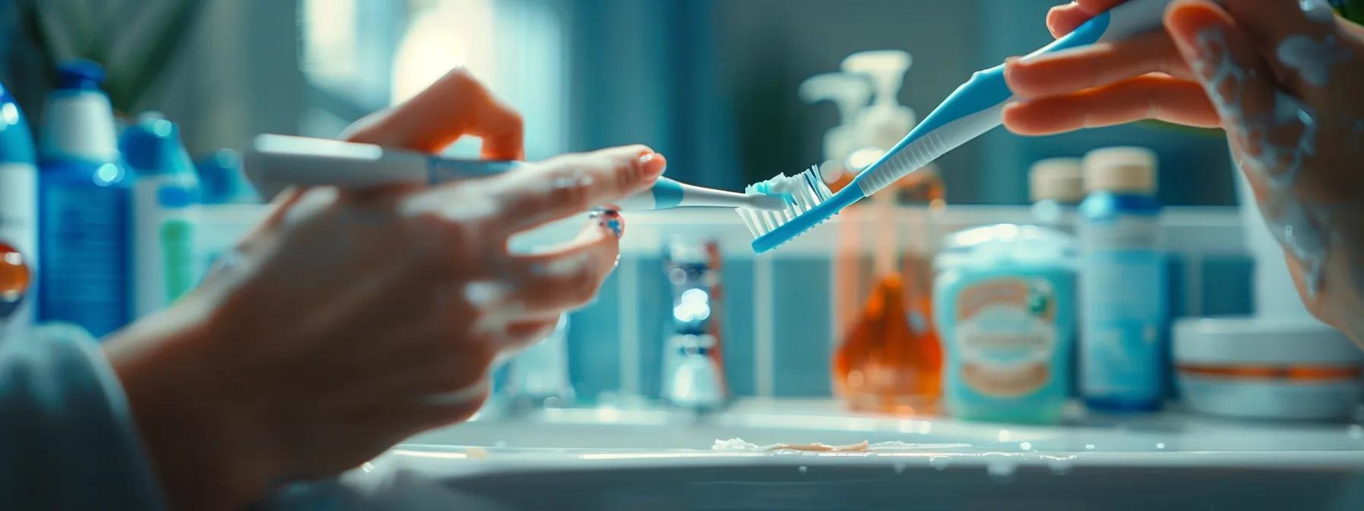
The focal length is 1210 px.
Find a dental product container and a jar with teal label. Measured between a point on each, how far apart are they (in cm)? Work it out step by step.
Dental product container: pixel (82, 207), depth: about 64.2 cm
Jar with teal label: pixel (1005, 322), depth: about 61.1 cm
Offset in the image plane: about 48.5 cm
Depth offset = 64.2 - 61.1 = 3.1 cm
Distance = sqrt(offset in the image plane^2 + depth offset^2) = sqrt(48.5^2 + 3.1^2) = 48.6 cm
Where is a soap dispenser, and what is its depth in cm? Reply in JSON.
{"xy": [899, 288], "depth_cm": 66.3}
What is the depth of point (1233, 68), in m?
0.418
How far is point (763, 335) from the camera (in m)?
0.707
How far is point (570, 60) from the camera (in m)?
0.741
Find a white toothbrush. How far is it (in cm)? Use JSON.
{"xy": [431, 168], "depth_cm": 38.9}
